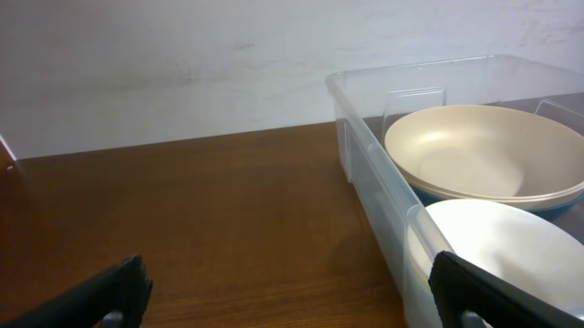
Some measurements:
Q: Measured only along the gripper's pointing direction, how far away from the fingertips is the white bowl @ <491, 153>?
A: 0.287 metres
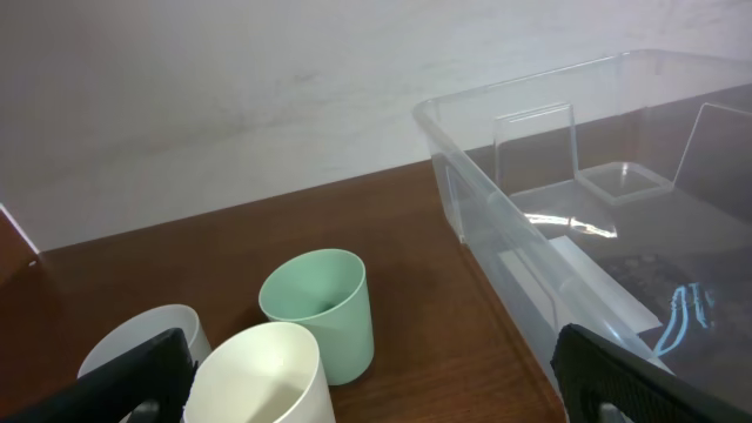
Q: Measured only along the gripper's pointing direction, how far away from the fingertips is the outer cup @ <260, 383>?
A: 0.107 metres
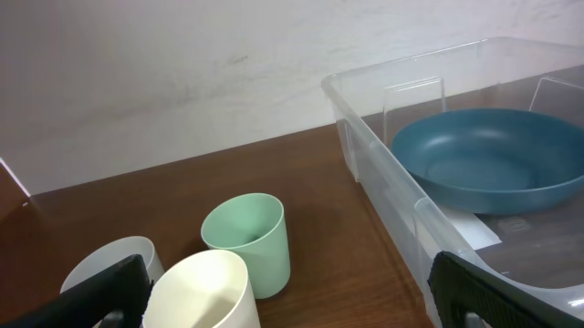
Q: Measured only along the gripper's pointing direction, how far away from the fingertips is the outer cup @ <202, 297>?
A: 0.107 metres
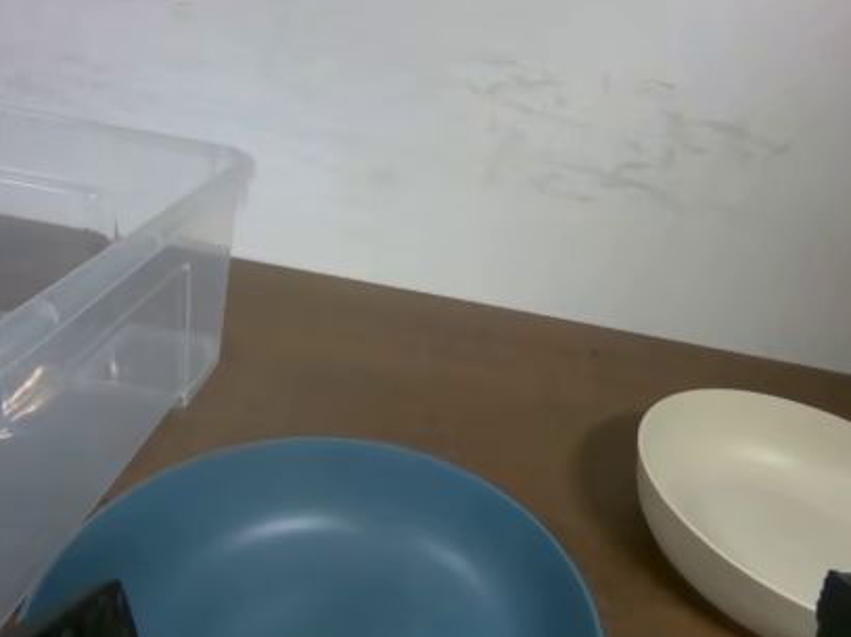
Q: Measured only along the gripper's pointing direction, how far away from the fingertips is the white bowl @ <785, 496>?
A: 0.289 metres
